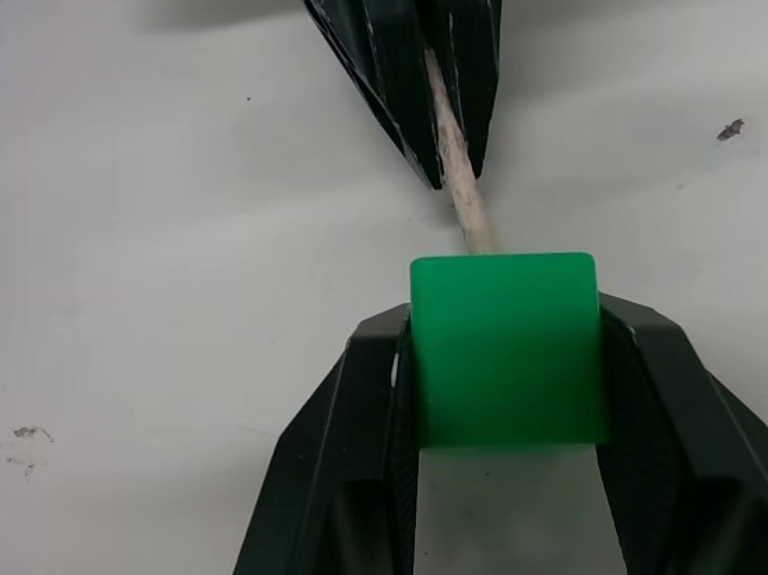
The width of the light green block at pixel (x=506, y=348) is 3 centimeters.
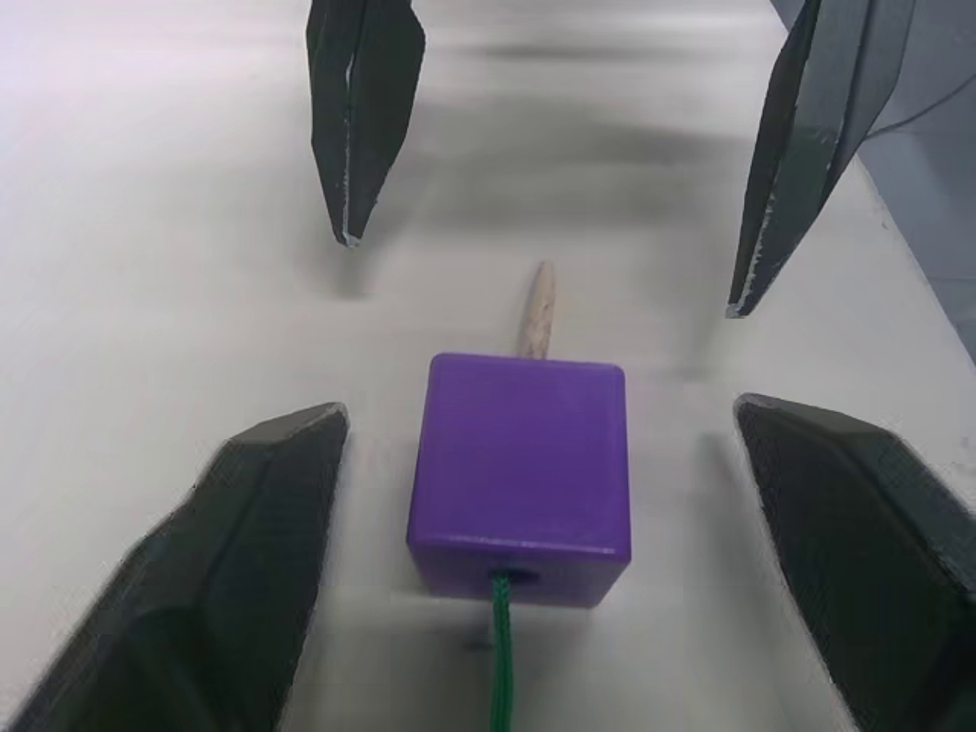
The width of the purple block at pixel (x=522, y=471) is 3 centimeters.
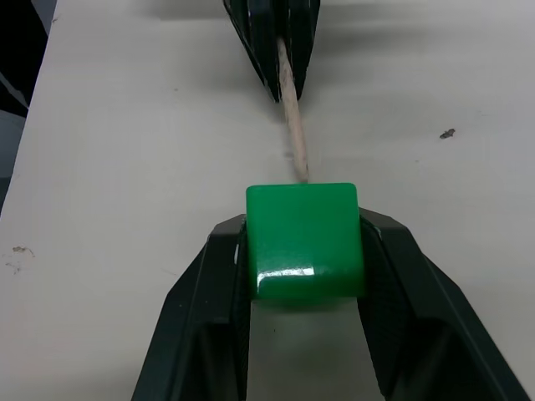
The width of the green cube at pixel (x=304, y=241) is 3 centimeters.
